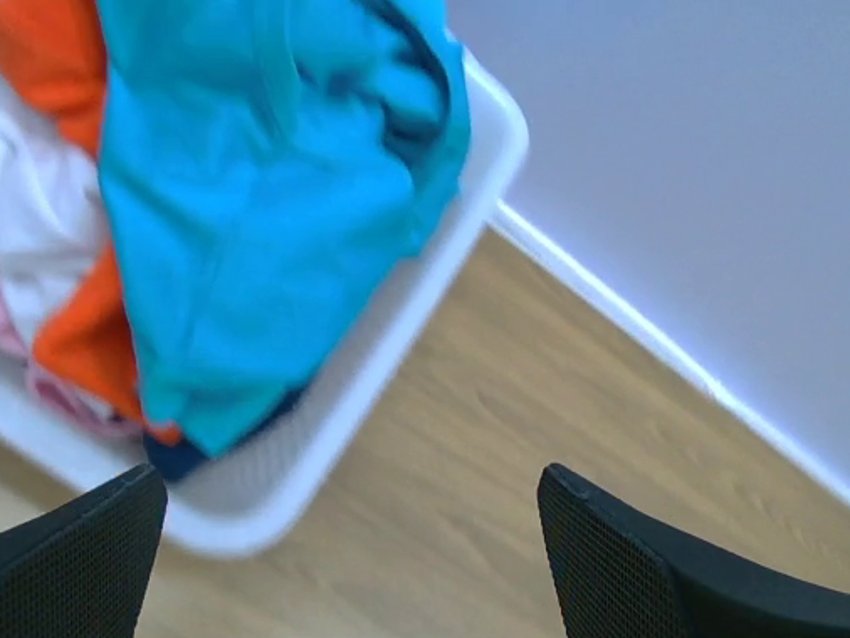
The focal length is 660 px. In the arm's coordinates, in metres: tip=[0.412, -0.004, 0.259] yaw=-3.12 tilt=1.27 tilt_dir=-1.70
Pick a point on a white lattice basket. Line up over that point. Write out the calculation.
White lattice basket: at (276, 487)
Spot straight below the gripper: (214, 553)
Error right in the image ≈ 0.025 m
Error up in the image ≈ 0.030 m
Image right, in the arm's axes = (cos(yaw), sin(yaw)) = (cos(-3.12), sin(-3.12)) = (-1.000, -0.022)
Image up, in the arm's axes = (-sin(yaw), cos(yaw)) = (0.022, -1.000)
Move = error right × image right + error up × image up = 0.025 × (-1.000, -0.022) + 0.030 × (0.022, -1.000) = (-0.024, -0.031) m
Goal = tip + move = (0.412, -0.004) + (-0.024, -0.031) = (0.388, -0.035) m
Distance to move = √((-0.024)² + (-0.031)²) = 0.039 m
Lined up already (within 0.02 m)? 0.039 ≥ 0.02, so no
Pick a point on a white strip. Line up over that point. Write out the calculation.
White strip: at (514, 227)
Spot straight below the gripper: (214, 553)
Error right in the image ≈ 0.244 m
Error up in the image ≈ 0.290 m
Image right, in the arm's axes = (cos(yaw), sin(yaw)) = (cos(-3.12), sin(-3.12)) = (-1.000, -0.022)
Image up, in the arm's axes = (-sin(yaw), cos(yaw)) = (0.022, -1.000)
Move = error right × image right + error up × image up = 0.244 × (-1.000, -0.022) + 0.290 × (0.022, -1.000) = (-0.238, -0.295) m
Goal = tip + move = (0.412, -0.004) + (-0.238, -0.295) = (0.174, -0.299) m
Distance to move = √((-0.238)² + (-0.295)²) = 0.379 m
Lined up already (within 0.02 m)? 0.379 ≥ 0.02, so no
